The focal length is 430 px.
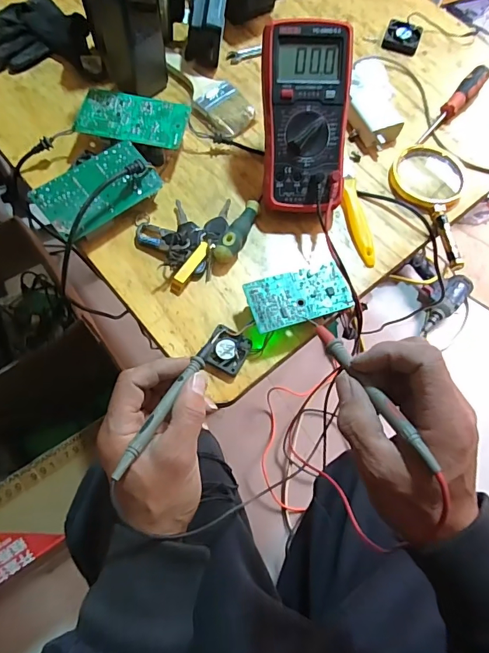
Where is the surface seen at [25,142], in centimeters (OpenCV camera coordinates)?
(-26.2, -22.0, 51.2)

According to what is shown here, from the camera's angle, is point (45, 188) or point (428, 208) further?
point (428, 208)

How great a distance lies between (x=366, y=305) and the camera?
40.70 inches

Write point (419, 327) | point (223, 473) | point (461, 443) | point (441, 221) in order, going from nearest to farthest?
point (461, 443) < point (223, 473) < point (441, 221) < point (419, 327)

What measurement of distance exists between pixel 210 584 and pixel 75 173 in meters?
0.421

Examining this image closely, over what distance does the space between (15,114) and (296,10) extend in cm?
42.3

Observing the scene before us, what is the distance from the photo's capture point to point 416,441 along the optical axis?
25.3cm

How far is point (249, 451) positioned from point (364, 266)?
0.568m

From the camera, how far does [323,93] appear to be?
438 millimetres

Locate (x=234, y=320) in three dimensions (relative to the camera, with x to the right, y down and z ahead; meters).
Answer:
(-0.010, -0.006, 0.442)

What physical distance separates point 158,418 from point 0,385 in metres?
0.521

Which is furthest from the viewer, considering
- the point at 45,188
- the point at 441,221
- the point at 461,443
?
the point at 441,221

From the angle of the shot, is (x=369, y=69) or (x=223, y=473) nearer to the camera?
(x=223, y=473)

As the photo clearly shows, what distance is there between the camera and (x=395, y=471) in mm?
257

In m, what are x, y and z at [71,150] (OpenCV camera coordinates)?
(-0.207, -0.211, 0.513)

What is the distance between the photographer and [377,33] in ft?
2.026

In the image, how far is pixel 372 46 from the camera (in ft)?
1.992

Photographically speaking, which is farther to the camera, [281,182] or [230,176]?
[230,176]

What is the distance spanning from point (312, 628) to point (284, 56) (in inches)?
22.38

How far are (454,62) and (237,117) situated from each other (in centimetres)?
33.1

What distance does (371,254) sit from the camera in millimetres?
476

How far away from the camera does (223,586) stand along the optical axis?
0.374 metres

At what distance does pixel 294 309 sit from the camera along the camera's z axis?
41.6 cm
